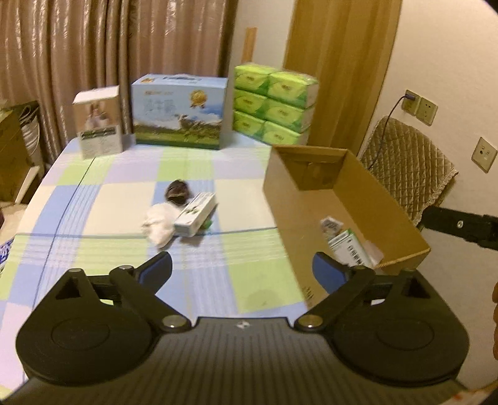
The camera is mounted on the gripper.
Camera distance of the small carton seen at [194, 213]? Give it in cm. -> About 41.7 cm.
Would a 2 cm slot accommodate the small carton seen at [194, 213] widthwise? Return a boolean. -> False
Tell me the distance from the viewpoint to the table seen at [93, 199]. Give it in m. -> About 0.461 m.
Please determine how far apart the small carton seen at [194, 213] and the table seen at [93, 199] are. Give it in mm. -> About 265 mm.
